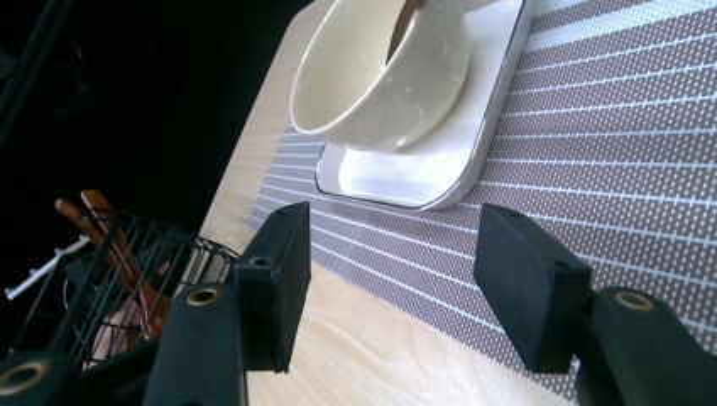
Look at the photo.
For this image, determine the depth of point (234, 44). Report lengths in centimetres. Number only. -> 111.6
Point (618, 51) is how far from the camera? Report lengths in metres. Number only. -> 0.158
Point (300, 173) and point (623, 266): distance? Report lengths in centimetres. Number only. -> 28.3
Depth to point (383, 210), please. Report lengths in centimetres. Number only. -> 24.3
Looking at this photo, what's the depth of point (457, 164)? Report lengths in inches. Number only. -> 7.9
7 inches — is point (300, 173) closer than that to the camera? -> No
